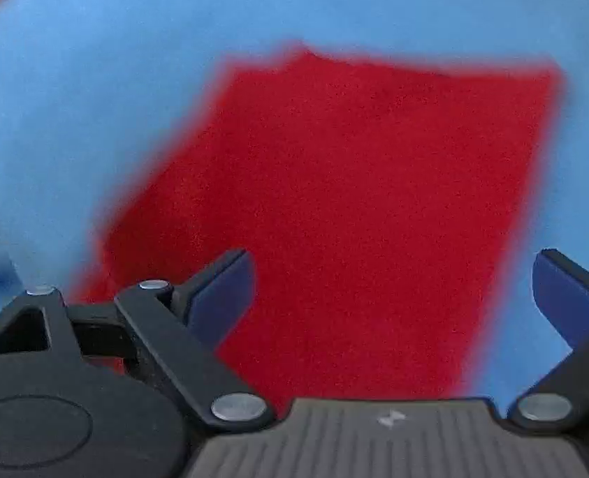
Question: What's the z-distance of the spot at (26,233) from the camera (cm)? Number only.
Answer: 33.1

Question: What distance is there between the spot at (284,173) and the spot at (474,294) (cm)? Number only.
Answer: 13.4

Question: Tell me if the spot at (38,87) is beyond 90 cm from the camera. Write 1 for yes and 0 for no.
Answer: 0

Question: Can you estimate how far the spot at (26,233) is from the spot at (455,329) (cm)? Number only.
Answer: 28.2

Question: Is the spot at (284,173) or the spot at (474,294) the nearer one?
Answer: spot at (474,294)

